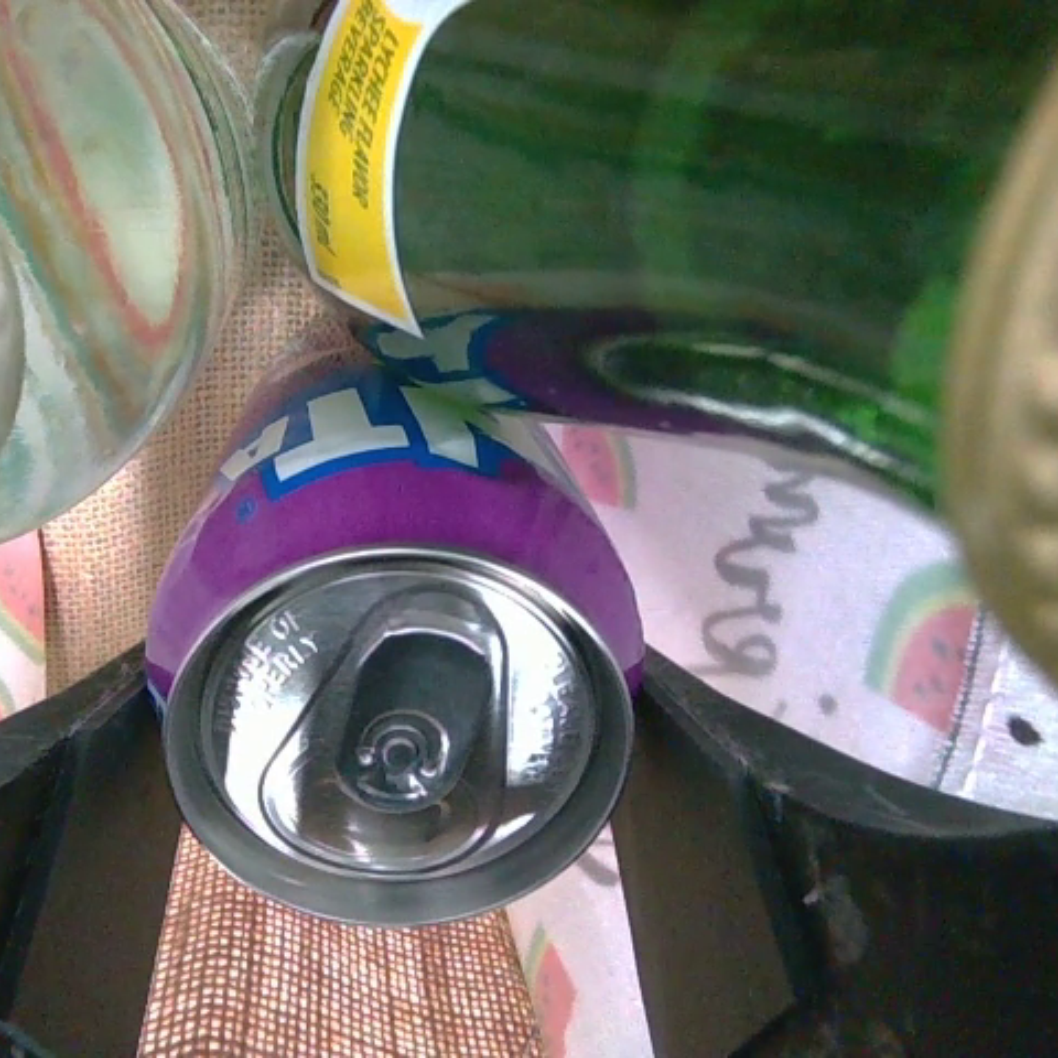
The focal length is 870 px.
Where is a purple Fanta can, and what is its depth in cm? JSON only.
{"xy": [393, 638], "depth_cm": 9.5}
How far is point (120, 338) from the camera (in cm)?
7.4
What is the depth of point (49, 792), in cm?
8.3
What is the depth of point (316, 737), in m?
0.100
